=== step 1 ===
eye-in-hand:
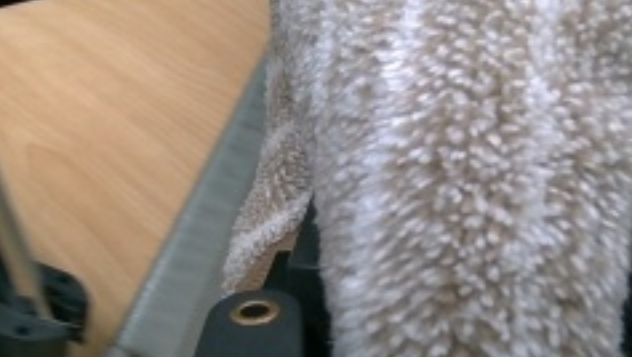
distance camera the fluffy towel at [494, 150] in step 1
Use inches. 2.5 inches
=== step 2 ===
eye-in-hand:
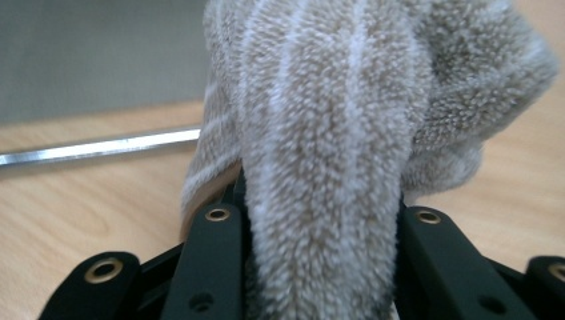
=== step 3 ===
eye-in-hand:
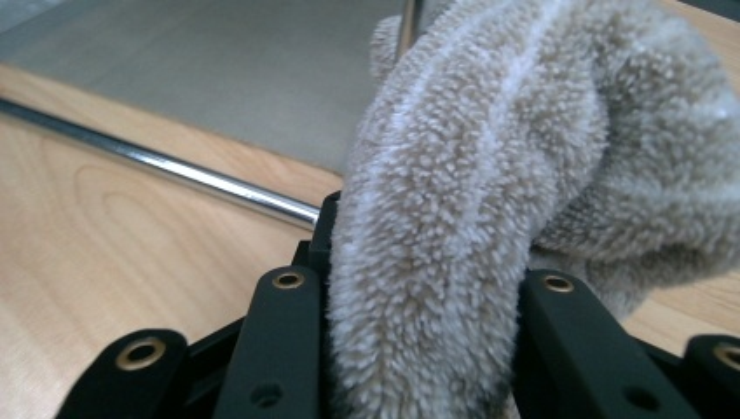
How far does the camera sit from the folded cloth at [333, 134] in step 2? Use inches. 2.6 inches
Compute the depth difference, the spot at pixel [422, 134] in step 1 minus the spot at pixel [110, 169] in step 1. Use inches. -10.9 inches
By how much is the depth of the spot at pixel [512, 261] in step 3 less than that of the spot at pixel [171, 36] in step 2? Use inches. 5.3 inches
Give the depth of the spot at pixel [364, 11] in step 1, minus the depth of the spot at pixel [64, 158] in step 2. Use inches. -2.7 inches
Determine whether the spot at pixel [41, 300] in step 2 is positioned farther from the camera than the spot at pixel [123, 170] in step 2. no
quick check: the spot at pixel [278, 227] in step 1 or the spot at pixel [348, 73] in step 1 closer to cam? the spot at pixel [348, 73] in step 1
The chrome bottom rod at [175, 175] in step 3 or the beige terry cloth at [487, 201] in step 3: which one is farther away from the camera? the chrome bottom rod
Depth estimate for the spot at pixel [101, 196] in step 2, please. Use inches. 5.2 inches
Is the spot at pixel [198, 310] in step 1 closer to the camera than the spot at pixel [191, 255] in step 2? no
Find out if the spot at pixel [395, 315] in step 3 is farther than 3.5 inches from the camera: no
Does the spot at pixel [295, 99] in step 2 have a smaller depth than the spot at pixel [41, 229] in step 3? yes
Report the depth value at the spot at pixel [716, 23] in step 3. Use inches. 13.1 inches
